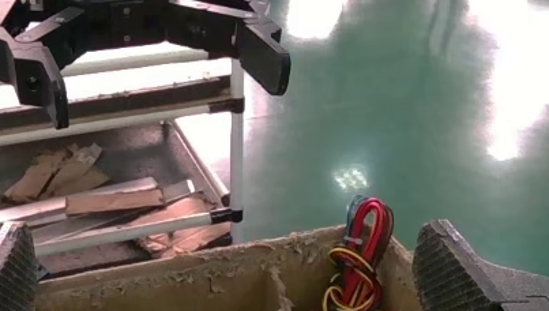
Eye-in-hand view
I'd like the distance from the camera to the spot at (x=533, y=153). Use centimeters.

It's 260.4 centimeters away.

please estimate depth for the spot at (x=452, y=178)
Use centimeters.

It's about 243.6 centimeters away.

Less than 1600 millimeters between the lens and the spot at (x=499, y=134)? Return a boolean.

False

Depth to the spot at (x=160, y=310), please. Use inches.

About 18.6 inches.

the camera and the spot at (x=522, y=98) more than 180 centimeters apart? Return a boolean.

True

